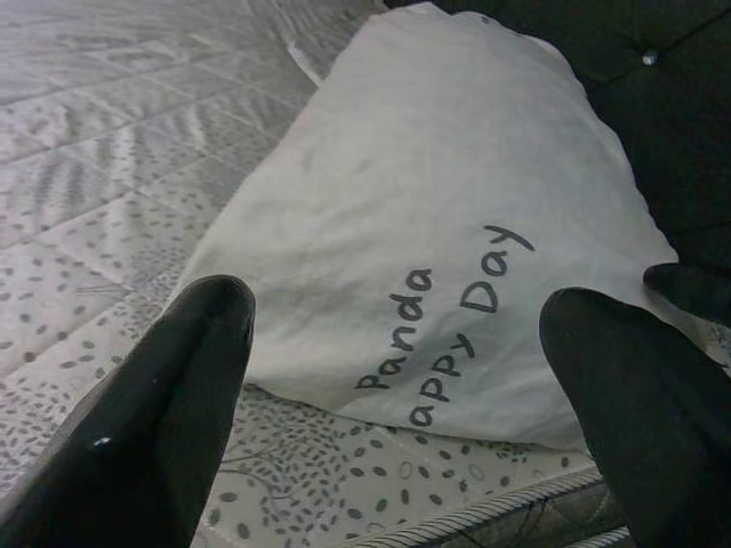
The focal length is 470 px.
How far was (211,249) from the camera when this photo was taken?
11.62 inches

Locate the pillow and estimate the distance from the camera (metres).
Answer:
(434, 193), 0.302 metres

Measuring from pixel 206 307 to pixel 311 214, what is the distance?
220 mm

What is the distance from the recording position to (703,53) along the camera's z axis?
1.728ft

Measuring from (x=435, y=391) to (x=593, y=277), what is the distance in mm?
124

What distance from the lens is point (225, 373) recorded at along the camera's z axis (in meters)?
0.09

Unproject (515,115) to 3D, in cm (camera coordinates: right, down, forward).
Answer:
(11.7, -12.7, 37.3)

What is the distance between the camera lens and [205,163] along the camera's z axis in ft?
1.62

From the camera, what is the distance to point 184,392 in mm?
67

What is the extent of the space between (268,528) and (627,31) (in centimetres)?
68.9

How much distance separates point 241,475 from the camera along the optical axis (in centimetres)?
27.1

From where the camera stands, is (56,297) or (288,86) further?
(288,86)

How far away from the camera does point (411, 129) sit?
33.6 centimetres

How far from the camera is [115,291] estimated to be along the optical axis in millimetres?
347

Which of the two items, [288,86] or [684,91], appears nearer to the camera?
[684,91]

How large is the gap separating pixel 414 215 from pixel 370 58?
0.25m

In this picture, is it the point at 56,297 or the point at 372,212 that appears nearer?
the point at 372,212

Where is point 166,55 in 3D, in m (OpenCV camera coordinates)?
(-0.296, -0.317, 0.675)
